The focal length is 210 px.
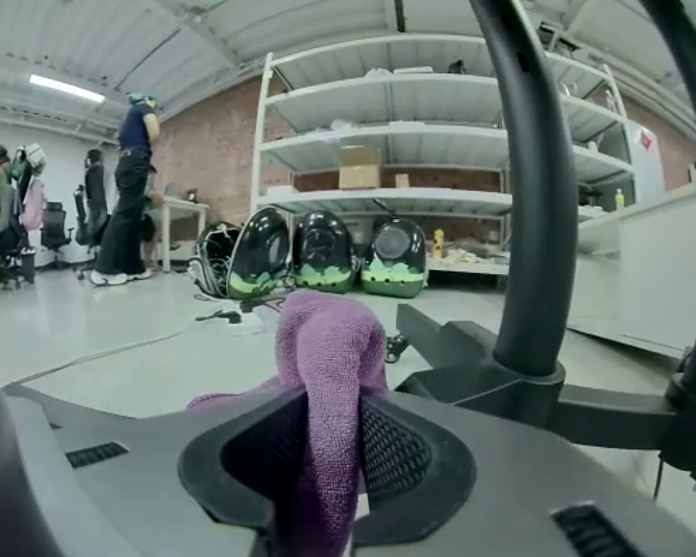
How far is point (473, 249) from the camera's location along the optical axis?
154.2 cm

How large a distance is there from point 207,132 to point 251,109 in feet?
2.454

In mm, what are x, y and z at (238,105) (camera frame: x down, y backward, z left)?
(-2249, -2121, 1373)

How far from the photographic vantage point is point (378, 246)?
1065 millimetres

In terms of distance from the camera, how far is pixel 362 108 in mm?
1539

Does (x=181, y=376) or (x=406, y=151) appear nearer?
(x=181, y=376)

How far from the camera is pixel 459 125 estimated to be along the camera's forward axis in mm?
1616

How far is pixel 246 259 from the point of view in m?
0.809

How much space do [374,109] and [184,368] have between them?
209.5 cm

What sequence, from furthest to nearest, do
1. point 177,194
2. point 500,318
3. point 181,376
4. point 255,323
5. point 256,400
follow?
point 177,194
point 500,318
point 255,323
point 181,376
point 256,400

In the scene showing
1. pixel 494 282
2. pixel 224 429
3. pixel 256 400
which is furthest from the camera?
pixel 494 282

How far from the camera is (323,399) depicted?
0.088 metres

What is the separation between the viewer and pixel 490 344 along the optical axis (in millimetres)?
173

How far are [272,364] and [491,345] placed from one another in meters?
0.366

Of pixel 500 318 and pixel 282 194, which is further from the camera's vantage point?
pixel 282 194

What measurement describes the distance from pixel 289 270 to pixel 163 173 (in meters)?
3.347

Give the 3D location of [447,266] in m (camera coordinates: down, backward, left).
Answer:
(-0.072, -1.225, -0.596)

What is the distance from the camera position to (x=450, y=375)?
12.5 cm

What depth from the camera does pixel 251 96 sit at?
207.5 cm

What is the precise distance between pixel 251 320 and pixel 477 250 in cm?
167.0

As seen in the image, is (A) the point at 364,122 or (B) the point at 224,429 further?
(A) the point at 364,122

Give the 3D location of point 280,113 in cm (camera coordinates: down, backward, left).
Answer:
(-143.8, -154.6, 56.3)

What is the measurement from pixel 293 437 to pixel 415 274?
0.980 m
